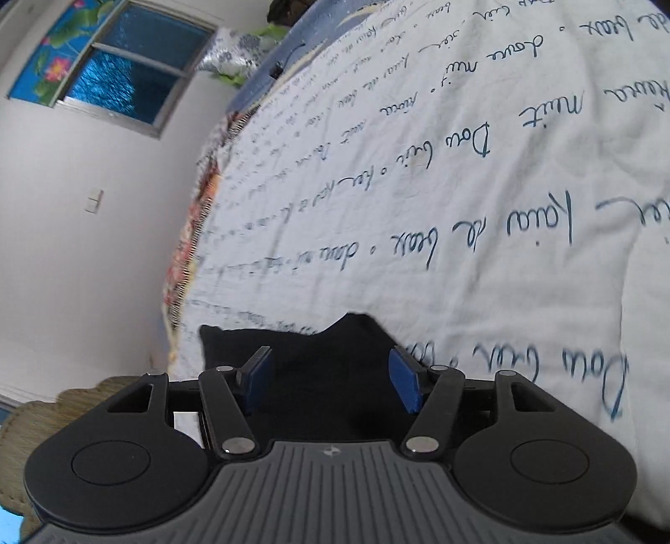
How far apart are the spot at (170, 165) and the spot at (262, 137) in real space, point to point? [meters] Roughly 1.76 m.
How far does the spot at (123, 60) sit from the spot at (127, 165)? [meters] Roughly 0.91 m.
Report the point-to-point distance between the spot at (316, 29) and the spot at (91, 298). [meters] Roughly 2.12 m.
